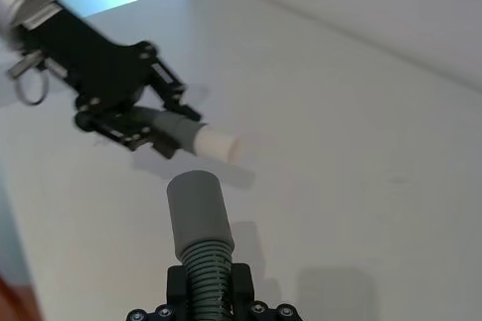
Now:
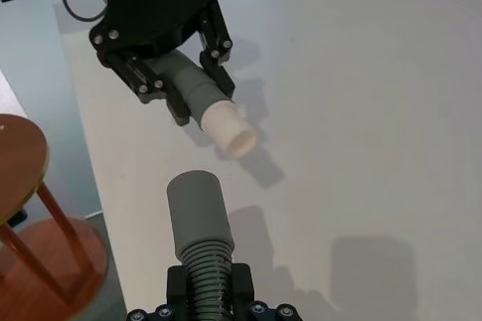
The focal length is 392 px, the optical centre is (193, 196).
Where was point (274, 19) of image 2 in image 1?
hidden
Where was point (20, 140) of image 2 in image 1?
out of view
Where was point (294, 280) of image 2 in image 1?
out of view
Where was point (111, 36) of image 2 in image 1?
moved
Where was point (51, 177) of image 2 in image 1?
out of view
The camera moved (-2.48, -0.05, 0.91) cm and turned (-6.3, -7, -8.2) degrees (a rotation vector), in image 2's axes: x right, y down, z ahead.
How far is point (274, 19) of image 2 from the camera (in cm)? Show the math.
Match in image 1: hidden, so can't triangulate
Estimated depth ≈ 47.1 cm
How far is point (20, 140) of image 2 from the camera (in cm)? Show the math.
Match in image 1: out of view, so can't triangulate
Estimated depth ≈ 78.1 cm
